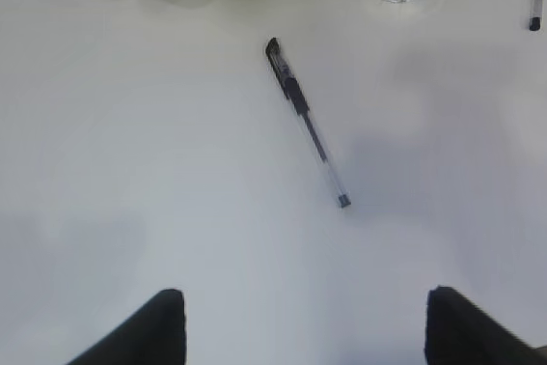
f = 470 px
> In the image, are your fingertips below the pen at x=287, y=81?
yes
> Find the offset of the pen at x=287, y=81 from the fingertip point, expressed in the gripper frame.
12 mm left, 22 mm up, 290 mm forward
